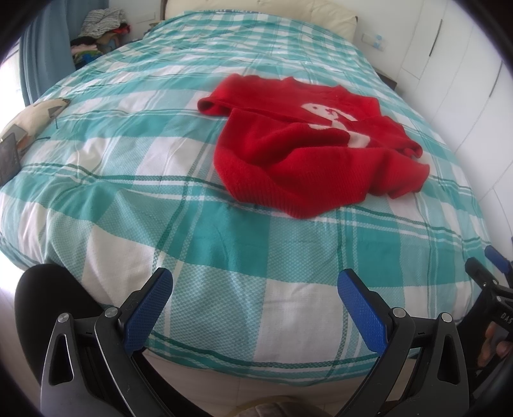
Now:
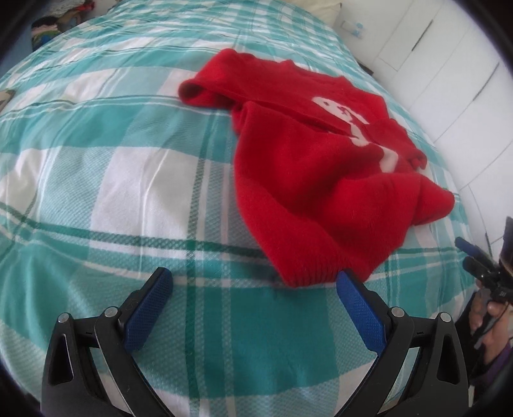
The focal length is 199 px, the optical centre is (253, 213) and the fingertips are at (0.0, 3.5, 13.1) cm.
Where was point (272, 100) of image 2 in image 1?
[261, 107]
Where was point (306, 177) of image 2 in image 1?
[262, 147]
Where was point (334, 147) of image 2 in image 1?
[289, 129]
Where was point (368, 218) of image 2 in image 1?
[306, 170]
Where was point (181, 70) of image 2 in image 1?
[202, 92]
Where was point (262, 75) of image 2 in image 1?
[262, 91]
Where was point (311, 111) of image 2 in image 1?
[294, 113]
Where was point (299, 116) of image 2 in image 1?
[279, 116]
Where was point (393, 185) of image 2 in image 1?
[348, 155]
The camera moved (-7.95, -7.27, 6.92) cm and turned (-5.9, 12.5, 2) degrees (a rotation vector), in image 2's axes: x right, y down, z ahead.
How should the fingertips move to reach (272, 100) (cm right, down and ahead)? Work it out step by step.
Match in image 1: (261, 107)
Lens distortion: significant, but it mostly cancels in the depth
Without the rotation = (261, 107) rotated by (5.9, -12.5, -2) degrees = (212, 77)
Disparity in x = 212 − 272 = -60 px
Pixels from centre = 212 − 253 = -41 px
Depth = (focal length × move right − pixels from centre × move ahead) / disparity = (199 × (-7.95) − (-41) × 6.92) / (-60) = (-1582.05 − (-283.72)) / (-60) = -1298.33 / (-60) = 21.6 cm
Right of the camera ≈ 2.3 cm
Down from the camera ≈ -13.9 cm
Offset = (right, down, depth) − fingertips = (2.3, -13.9, 21.6) − (0.0, 3.5, 13.1) = (2.3, -17.4, 8.5) cm
Between the fingers? no
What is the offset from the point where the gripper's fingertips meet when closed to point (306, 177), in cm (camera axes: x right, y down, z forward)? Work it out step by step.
Match in image 1: (262, 147)
Lens distortion: small
Without the rotation = (262, 147) rotated by (5.9, -12.5, -2) degrees = (215, 123)
Disparity in x = 215 − 306 = -91 px
Pixels from centre = 215 − 253 = -38 px
Depth = (focal length × move right − pixels from centre × move ahead) / disparity = (199 × (-7.95) − (-38) × 6.92) / (-91) = (-1582.05 − (-262.96)) / (-91) = -1319.09 / (-91) = 14.5 cm
Right of the camera ≈ 4.0 cm
Down from the camera ≈ -2.7 cm
Offset = (right, down, depth) − fingertips = (4.0, -2.7, 14.5) − (0.0, 3.5, 13.1) = (4.0, -6.2, 1.4) cm
Between the fingers? no
